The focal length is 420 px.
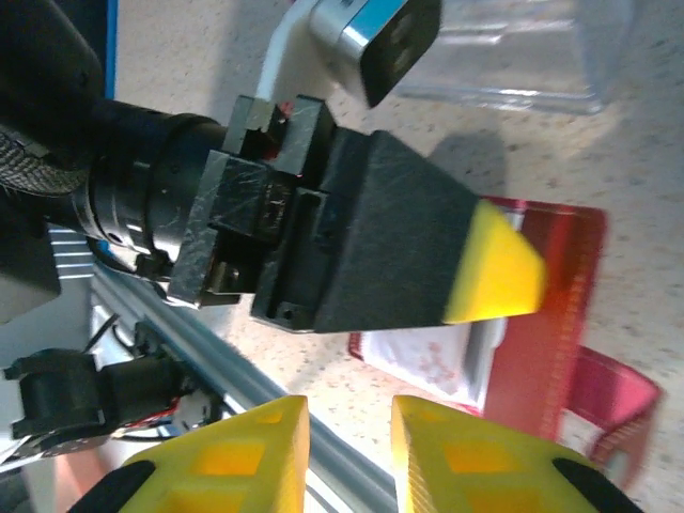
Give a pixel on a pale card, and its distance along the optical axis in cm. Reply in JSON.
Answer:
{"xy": [422, 358], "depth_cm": 20.9}

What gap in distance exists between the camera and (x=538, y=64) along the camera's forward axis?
0.175 meters

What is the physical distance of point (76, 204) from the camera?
150 mm

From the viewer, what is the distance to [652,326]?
0.152m

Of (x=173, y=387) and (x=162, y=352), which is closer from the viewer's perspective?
(x=173, y=387)

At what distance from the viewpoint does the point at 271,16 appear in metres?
0.305

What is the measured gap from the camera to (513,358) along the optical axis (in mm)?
174

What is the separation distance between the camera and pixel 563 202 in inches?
6.76

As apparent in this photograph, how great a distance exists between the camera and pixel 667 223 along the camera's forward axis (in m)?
0.148

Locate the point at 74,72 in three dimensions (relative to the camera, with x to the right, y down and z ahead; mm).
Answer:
(-83, -58, 127)

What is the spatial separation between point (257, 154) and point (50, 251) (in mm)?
119

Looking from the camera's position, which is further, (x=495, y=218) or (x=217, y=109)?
(x=217, y=109)

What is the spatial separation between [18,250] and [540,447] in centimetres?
18.6

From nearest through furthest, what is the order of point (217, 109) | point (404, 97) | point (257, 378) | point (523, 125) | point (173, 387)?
1. point (523, 125)
2. point (404, 97)
3. point (257, 378)
4. point (217, 109)
5. point (173, 387)

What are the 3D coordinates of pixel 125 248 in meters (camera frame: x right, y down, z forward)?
(-0.083, -0.005, 0.159)

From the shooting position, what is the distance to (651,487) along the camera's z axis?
155mm

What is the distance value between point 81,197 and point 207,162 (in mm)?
68

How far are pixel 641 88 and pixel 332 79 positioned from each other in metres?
0.113
